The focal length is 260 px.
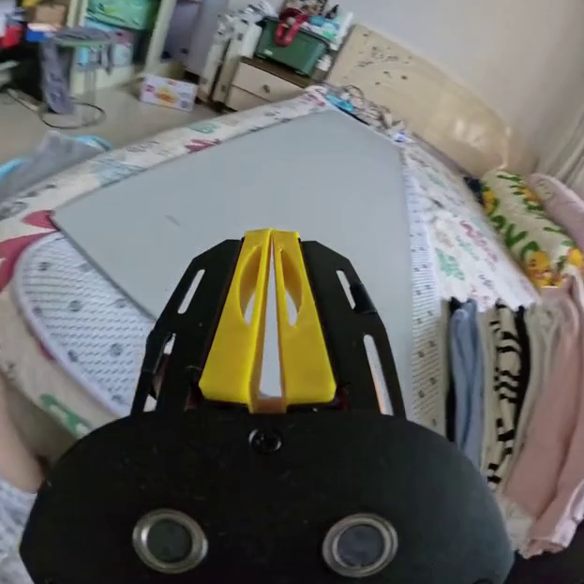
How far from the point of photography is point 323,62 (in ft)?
5.247

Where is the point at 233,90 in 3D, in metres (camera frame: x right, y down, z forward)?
(-0.433, -1.516, 1.582)

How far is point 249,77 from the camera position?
1493 millimetres

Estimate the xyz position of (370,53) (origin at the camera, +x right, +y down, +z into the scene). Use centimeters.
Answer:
(72.9, -195.1, 157.4)

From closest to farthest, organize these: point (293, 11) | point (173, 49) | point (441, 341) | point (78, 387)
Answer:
point (78, 387) < point (441, 341) < point (293, 11) < point (173, 49)

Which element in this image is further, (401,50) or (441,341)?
(401,50)

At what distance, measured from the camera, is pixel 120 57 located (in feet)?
4.356

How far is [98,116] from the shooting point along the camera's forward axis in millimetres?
1165

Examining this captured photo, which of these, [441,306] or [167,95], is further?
[167,95]

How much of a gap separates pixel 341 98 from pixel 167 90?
4.386ft

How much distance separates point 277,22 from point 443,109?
1634 mm

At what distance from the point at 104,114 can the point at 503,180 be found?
2.870 metres

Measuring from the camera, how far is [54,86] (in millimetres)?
831

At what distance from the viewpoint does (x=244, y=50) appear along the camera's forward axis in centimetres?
143.3

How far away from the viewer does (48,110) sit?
0.934 metres

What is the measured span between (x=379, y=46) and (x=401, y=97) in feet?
1.616

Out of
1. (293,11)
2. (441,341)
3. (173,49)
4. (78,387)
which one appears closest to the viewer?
(78,387)

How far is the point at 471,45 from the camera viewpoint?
1305mm

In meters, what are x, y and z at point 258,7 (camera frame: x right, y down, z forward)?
(-0.224, -2.178, 1.249)

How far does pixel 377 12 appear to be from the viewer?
1.325 metres

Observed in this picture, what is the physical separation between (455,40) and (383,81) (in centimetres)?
81.6

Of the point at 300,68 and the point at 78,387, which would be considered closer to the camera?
the point at 78,387

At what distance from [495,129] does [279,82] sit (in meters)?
2.073
